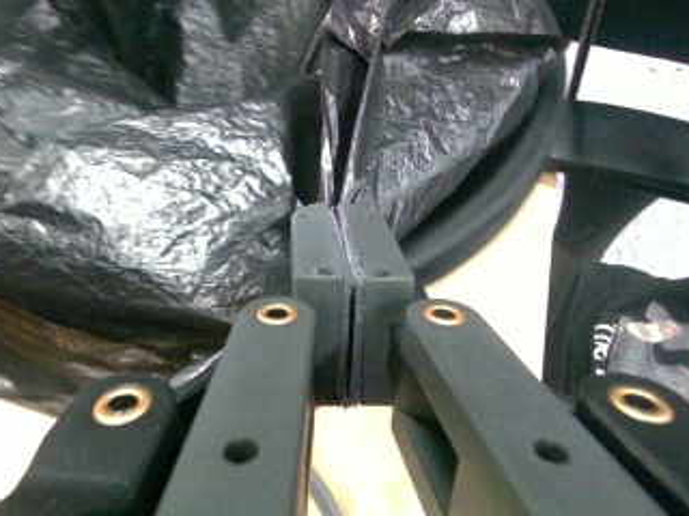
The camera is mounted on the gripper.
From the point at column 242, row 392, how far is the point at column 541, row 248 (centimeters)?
44.7 centimeters
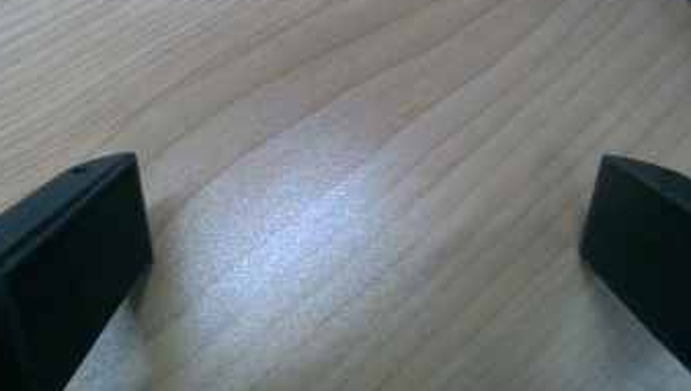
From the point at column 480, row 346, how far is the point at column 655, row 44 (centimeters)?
9.8 centimeters
